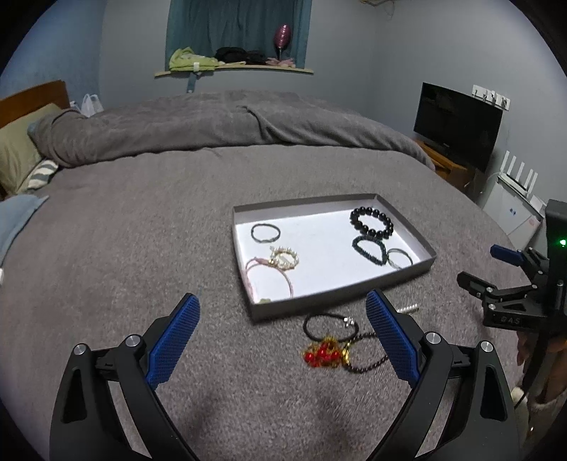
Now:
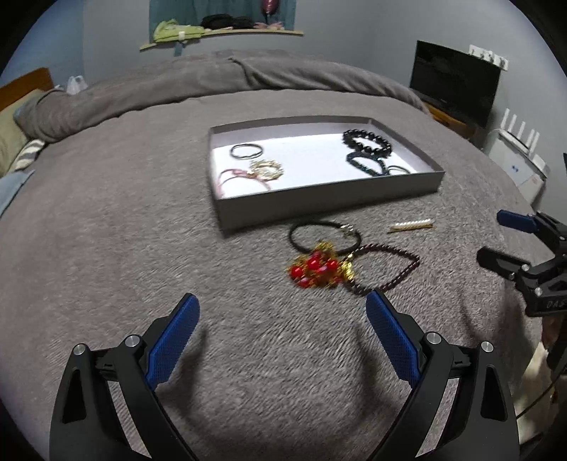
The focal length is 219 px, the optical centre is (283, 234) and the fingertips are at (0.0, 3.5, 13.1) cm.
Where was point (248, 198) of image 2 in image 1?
[276, 303]
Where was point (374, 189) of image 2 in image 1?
[372, 284]
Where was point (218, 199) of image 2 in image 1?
[252, 301]
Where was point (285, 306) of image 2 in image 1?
[301, 381]
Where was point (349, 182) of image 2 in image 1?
[353, 285]
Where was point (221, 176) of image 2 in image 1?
[247, 266]
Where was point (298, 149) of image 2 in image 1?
[311, 232]
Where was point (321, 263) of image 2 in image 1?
[327, 350]
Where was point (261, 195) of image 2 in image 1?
[286, 301]
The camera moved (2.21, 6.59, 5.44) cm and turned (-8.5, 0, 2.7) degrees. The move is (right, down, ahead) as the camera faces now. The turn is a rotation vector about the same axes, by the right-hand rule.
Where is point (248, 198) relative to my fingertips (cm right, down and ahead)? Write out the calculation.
Same point in image 1: (276, 303)
Lens distortion: small
With the camera's turn undone = (276, 303) rotated by (8.5, 0, -2.7) degrees = (279, 269)
Disparity in y = 269 - 198 = 71 px
Pixels from centre = 269 - 234 = 35 px
Depth = (focal length · move down - pixels from centre · move ahead) / disparity = (219 · 6.59 - 35 · 5.44) / 71 = (1443.21 - 190.4) / 71 = 1252.81 / 71 = 17.6 cm
Right of the camera = (x - centre x) · depth / focal length = (248 - 283) · 17.6 / 219 = -2.8 cm
Down from the camera = (y - centre y) · depth / focal length = (198 - 234) · 17.6 / 219 = -2.9 cm
From the fingertips = (right, down, depth) - fingertips = (-2.8, -2.9, 17.6) - (0.0, 3.5, 13.1) = (-2.8, -6.4, 4.5) cm
Would closing now pinch that exact spot? no
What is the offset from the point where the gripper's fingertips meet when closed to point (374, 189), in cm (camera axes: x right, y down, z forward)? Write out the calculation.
Same point in image 1: (372, 284)
Lens distortion: too large to triangulate
Depth ≈ 20.7 cm
Right of the camera ≈ 9.3 cm
Down from the camera ≈ -4.5 cm
From the fingertips = (right, down, depth) - fingertips = (9.3, -4.5, 20.7) - (0.0, 3.5, 13.1) = (9.3, -8.0, 7.6) cm
Would closing now pinch that exact spot? no
